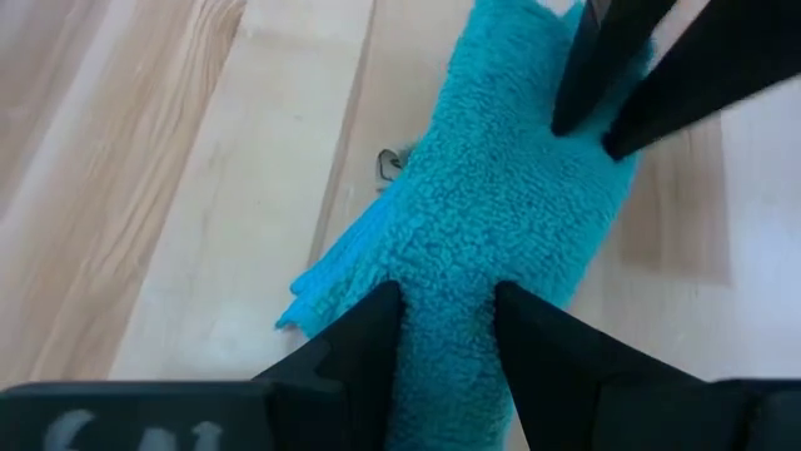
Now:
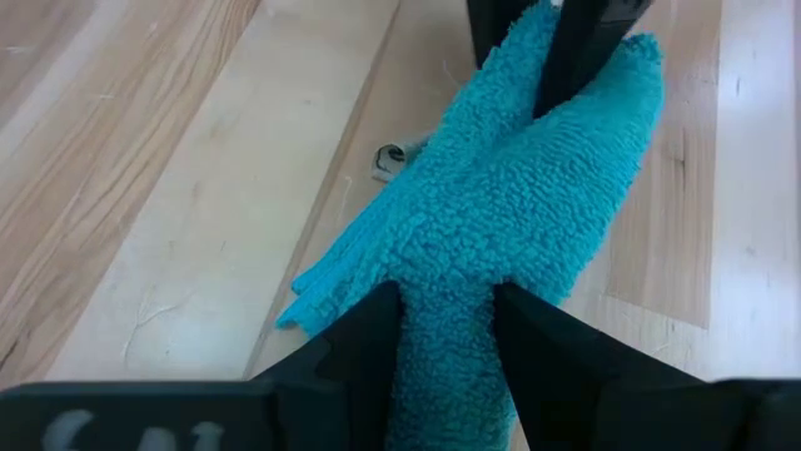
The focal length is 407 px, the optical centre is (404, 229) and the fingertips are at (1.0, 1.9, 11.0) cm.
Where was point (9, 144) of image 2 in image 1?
[24, 205]
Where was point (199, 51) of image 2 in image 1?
[186, 86]
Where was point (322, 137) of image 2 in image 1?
[317, 149]
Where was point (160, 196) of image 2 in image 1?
[172, 230]
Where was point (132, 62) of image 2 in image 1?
[124, 105]
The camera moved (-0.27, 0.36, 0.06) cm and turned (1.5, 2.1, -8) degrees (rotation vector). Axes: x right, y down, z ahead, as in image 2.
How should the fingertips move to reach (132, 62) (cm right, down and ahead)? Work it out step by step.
Same point in image 1: (124, 105)
Lens distortion: small, but the point shifts too little to triangulate reliably
Depth ≈ 11.8 cm
Right of the camera = (x - centre x) × depth / focal length = (132 - 404) × 11.8 / 407 = -7.9 cm
Down from the camera = (y - centre y) × depth / focal length = (62 - 229) × 11.8 / 407 = -4.8 cm
Offset = (right, down, depth) - fingertips = (-7.9, -4.8, 11.8) - (1.0, 1.9, 11.0) = (-8.9, -6.7, 0.8) cm
Between the fingers? no
